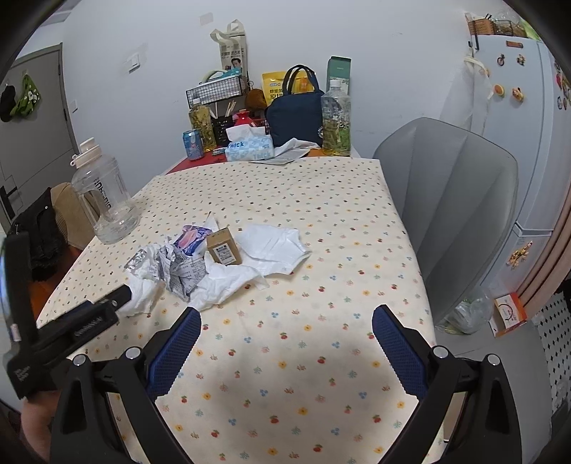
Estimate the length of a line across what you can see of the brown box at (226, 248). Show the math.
Actual size ~ 3.5 cm
Opposite edges: (210, 255), (236, 244)
Apparent size = sqrt((236 - 210)**2 + (255 - 244)**2) = 28 px
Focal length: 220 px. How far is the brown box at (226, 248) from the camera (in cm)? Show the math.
Distance = focal length * actual size / apparent size = 220 * 3.5 / 28 = 27.5 cm
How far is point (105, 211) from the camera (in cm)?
33.2
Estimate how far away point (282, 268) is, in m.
0.255
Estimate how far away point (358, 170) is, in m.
0.500
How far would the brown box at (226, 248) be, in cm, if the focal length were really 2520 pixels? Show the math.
Distance = focal length * actual size / apparent size = 2520 * 3.5 / 28 = 315.0 cm
